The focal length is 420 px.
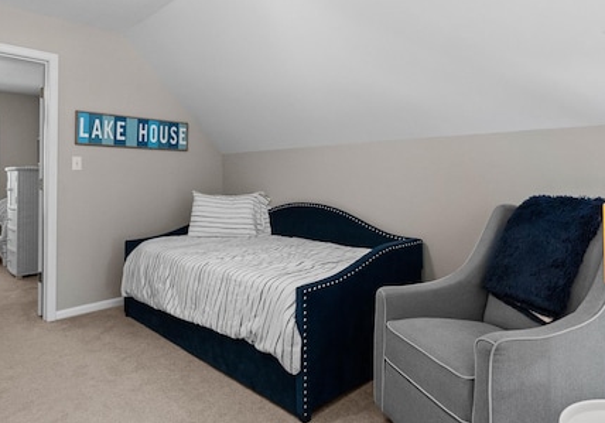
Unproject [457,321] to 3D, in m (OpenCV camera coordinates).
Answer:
(0.68, 0.48, 1.89)

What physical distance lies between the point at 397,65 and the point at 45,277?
3.01m

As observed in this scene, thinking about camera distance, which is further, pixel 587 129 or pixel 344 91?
pixel 344 91

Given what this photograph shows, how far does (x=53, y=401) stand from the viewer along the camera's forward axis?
7.28ft

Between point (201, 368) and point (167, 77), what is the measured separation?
2.56 meters

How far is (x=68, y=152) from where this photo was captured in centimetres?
340

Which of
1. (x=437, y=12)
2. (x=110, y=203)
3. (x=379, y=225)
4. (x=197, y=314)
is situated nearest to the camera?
(x=437, y=12)

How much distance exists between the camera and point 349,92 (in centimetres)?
280

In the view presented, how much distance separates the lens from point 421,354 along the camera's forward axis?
164 cm

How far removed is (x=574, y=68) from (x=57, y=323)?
12.2ft

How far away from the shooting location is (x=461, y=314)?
6.71ft

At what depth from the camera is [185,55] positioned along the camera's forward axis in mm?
3415

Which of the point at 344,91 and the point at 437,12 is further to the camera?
the point at 344,91

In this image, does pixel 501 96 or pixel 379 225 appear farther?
pixel 379 225

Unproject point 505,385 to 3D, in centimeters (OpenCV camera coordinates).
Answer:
(62, 52, 132)

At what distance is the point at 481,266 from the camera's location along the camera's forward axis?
208 centimetres

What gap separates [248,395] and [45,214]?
2.21m

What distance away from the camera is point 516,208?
211 cm

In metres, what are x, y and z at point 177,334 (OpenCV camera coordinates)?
(-0.81, 0.79, 2.88)

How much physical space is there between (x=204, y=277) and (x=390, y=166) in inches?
57.1

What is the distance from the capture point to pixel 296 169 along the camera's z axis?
373 cm

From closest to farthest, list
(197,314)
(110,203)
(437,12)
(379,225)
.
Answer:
1. (437,12)
2. (197,314)
3. (379,225)
4. (110,203)

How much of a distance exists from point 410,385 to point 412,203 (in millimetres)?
1378
